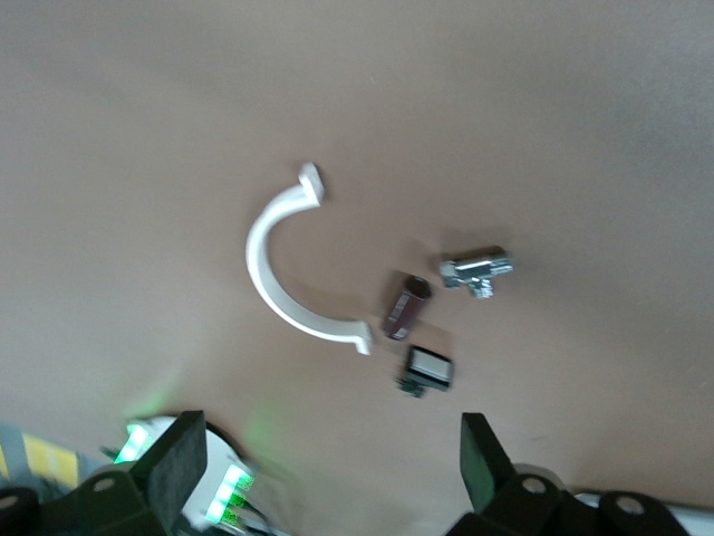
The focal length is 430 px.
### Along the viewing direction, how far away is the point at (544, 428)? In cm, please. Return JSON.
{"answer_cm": 50.0}

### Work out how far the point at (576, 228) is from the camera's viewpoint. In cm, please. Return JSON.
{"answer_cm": 35.4}

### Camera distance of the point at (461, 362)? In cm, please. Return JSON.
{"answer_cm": 46.5}

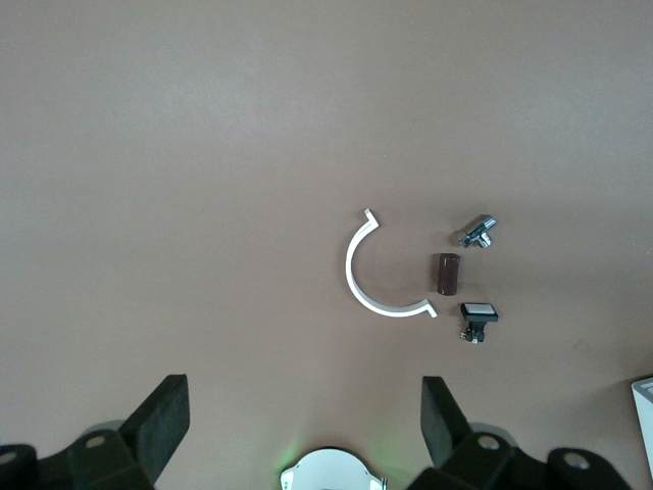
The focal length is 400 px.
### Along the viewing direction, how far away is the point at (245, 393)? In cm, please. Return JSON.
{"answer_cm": 71.0}

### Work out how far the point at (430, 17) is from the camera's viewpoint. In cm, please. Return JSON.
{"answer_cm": 54.0}

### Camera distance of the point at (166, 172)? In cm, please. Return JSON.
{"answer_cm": 61.9}

